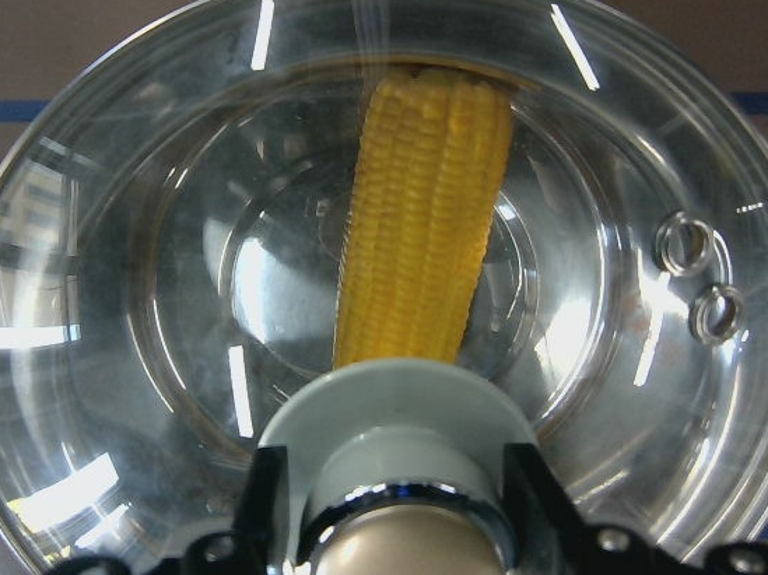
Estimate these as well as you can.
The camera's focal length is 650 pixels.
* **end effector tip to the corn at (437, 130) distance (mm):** 103
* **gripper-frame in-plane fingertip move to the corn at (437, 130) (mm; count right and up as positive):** [16, 88]
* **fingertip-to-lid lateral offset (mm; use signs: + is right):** -86
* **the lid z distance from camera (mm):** 237
